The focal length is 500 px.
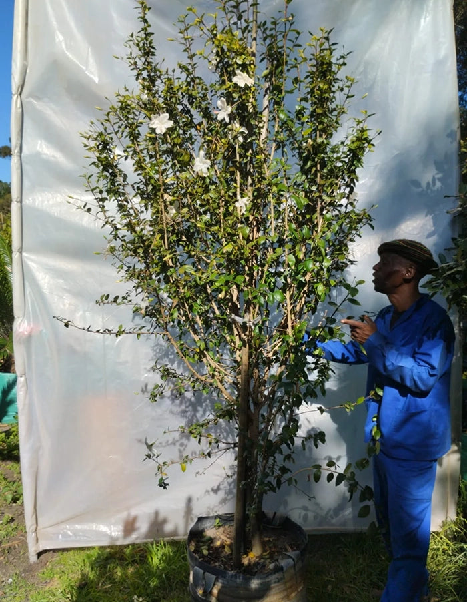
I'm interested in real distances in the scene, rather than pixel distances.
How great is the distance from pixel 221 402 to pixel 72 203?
142cm

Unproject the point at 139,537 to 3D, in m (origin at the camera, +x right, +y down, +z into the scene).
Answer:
(-0.58, 1.46, 3.06)

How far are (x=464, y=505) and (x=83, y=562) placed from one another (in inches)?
92.7

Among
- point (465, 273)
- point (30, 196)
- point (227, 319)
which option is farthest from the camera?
point (30, 196)

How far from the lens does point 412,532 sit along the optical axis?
2.17 metres

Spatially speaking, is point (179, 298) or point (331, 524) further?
point (331, 524)

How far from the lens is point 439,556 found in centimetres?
278

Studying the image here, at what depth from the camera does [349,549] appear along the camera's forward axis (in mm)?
2973

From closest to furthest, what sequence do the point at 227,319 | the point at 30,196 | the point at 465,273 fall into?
the point at 465,273 < the point at 227,319 < the point at 30,196

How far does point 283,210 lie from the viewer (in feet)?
6.80

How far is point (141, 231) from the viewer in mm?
2062

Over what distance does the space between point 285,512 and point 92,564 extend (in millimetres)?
1179

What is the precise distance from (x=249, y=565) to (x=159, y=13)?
9.51 ft

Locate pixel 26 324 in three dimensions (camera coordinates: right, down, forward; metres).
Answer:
(-1.20, 0.13, 2.88)

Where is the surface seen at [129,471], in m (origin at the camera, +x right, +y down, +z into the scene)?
(-0.63, 1.04, 3.02)

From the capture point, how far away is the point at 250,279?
1.98 metres

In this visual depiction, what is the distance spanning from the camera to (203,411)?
9.91 ft

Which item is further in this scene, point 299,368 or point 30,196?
point 30,196

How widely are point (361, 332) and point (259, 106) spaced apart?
1.41 meters

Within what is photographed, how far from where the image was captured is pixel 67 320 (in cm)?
292

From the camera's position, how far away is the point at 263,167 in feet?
6.27

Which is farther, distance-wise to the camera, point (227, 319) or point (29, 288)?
point (29, 288)

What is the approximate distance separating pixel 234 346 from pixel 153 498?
4.76ft
